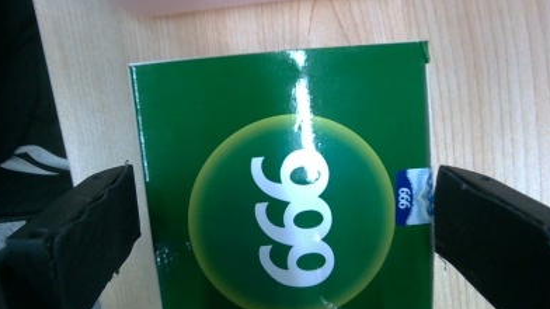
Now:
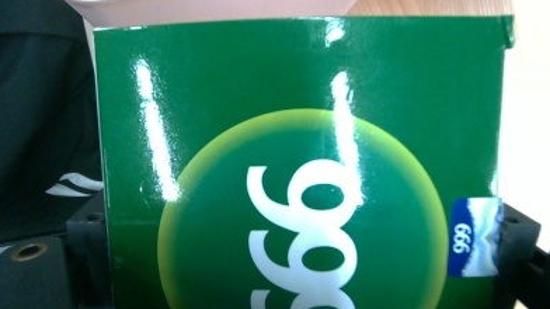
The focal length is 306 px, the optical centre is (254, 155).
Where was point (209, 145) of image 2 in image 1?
moved
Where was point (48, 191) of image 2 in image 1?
[3, 165]
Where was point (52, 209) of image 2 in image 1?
[10, 188]
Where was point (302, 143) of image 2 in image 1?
moved
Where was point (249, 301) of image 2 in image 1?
moved
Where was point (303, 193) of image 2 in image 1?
moved
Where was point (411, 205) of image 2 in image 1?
moved
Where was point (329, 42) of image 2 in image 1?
moved
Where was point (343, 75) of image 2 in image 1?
moved
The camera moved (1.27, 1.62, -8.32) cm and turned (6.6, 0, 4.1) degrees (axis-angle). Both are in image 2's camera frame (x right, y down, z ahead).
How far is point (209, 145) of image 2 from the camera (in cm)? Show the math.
In image 1: it moved, so can't triangulate
Estimated depth ≈ 6.1 cm
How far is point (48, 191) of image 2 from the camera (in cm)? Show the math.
In image 1: (3, 165)
Lens distortion: small
Without the rotation = (3, 165) rotated by (-6.6, 0, -4.1) degrees = (2, 219)
Parallax in x = 2 − 48 = -46 px
Pixels from centre = 2 − 254 = -252 px
Depth = (focal length × move right − pixels from centre × move ahead) ÷ parallax = (306 × 1.27 − (-252) × (-8.32)) ÷ (-46) = (388.62 − 2096.64) ÷ (-46) = -1708.02 ÷ (-46) = 37.1 cm
